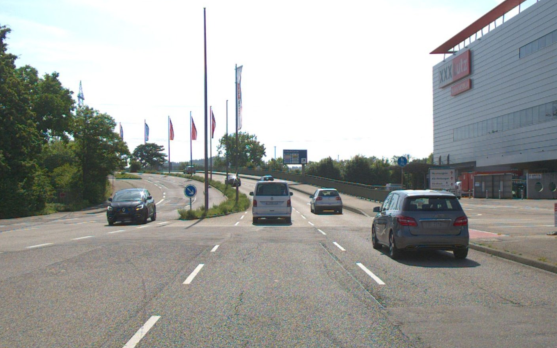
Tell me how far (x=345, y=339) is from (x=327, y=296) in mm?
2839

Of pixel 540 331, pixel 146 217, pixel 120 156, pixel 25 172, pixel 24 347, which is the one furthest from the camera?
pixel 120 156

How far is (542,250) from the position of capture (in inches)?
551

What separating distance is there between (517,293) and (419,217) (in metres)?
4.45

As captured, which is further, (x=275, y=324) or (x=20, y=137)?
(x=20, y=137)

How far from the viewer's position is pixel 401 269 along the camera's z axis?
12.2m

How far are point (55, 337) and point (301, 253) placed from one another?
916 cm

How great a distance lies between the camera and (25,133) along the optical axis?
49.1m

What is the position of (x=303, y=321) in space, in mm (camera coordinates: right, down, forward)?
(289, 1624, 7360)

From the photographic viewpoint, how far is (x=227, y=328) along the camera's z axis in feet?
22.9

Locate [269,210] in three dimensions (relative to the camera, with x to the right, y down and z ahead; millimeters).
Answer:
(-403, 1586, 29281)

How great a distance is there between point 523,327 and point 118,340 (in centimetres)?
428

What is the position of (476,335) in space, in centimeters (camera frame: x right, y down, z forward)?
(206, 160, 659)

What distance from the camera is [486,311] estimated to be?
7.86 m

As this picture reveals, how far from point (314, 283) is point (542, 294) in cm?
355

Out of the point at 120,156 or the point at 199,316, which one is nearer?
the point at 199,316

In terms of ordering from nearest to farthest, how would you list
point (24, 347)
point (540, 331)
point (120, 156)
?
point (24, 347)
point (540, 331)
point (120, 156)

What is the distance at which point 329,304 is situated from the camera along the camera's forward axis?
28.2 feet

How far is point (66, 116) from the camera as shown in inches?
2494

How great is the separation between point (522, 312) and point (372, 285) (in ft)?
9.79

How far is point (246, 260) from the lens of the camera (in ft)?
45.4

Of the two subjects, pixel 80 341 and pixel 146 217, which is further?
pixel 146 217

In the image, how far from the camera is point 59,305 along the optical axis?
28.2ft
